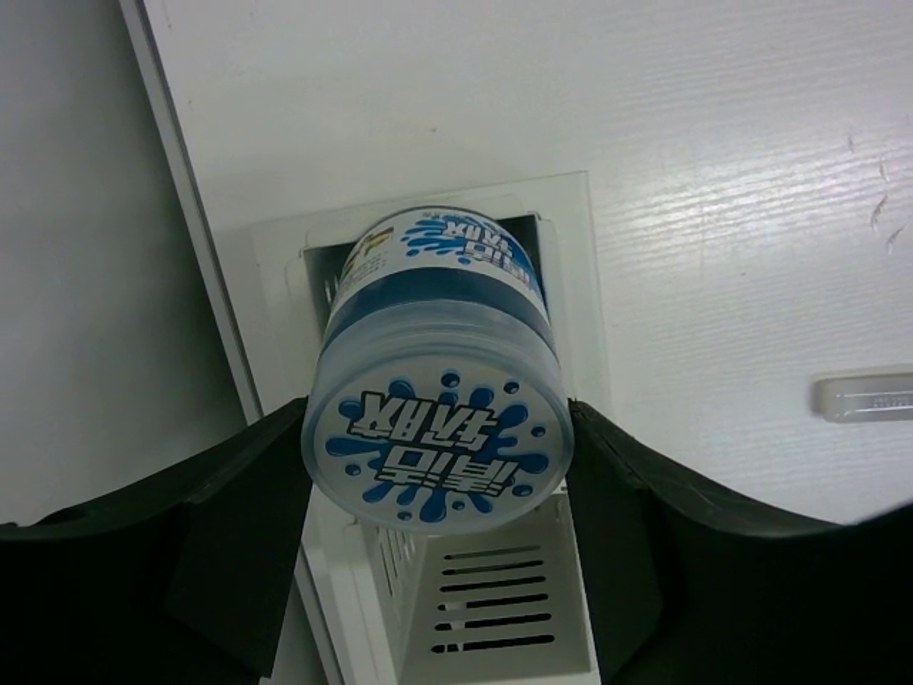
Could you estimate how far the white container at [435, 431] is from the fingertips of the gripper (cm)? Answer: The white container at [435, 431] lies roughly 2.5 centimeters from the fingertips.
